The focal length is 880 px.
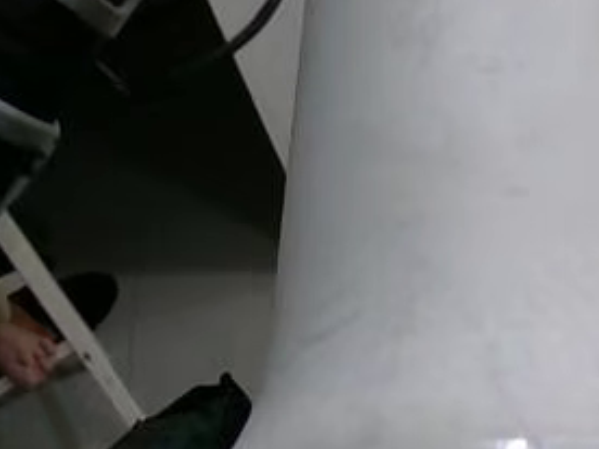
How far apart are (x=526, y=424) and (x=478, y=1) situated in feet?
0.124

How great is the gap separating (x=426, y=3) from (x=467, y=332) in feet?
0.104

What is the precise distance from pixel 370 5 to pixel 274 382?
0.035 m

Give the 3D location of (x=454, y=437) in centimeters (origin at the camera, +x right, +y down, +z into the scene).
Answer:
(1.0, 1.4, 5.7)

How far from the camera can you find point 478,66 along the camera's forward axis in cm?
7.3

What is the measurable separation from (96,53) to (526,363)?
0.294 m

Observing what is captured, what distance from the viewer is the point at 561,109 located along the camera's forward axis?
7.0 cm

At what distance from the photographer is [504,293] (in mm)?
62

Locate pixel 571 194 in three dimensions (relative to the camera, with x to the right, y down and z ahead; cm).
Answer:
(2.1, -0.2, 6.6)

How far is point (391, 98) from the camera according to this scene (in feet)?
0.245

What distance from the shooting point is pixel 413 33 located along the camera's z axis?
0.077m

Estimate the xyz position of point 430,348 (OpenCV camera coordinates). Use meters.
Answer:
(0.009, 0.009, 0.061)

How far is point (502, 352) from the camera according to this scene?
0.196ft

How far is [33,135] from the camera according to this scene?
1.089ft

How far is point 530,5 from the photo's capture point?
0.075 meters

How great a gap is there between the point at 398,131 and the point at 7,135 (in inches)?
10.95

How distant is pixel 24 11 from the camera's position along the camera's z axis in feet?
1.022
